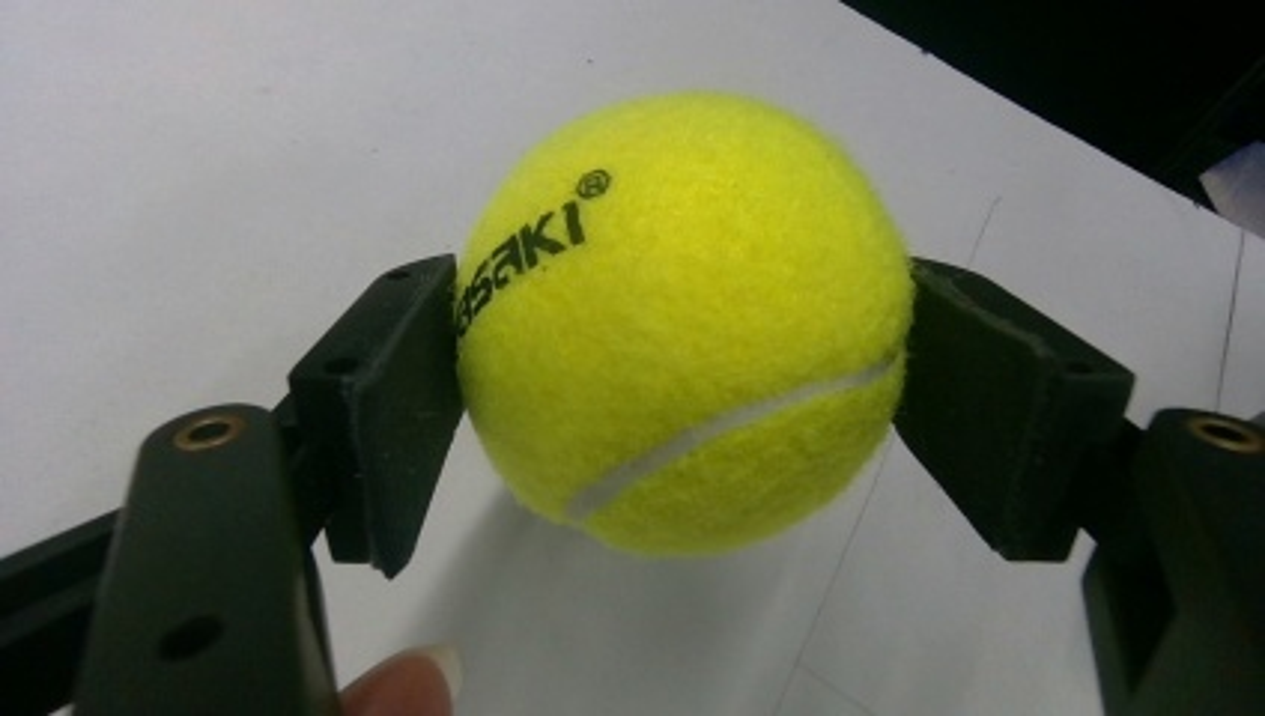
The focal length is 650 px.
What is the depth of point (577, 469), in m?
0.070
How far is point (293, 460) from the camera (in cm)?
7.1
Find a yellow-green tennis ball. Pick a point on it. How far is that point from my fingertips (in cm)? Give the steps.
Where the fingertips would meet: at (661, 330), depth ≈ 10.8 cm
Yellow-green tennis ball: at (687, 287), depth ≈ 6.2 cm
Forward = object depth - fingertip depth = 6.2 - 10.8 = -4.6 cm
Right of the fingertips ≈ 0.1 cm
Down from the fingertips ≈ -0.2 cm
Distance = sqrt(forward^2 + right^2 + down^2) = sqrt((-4.6)^2 + 0.1^2 + (-0.2)^2) = 4.6 cm
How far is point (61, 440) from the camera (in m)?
0.139
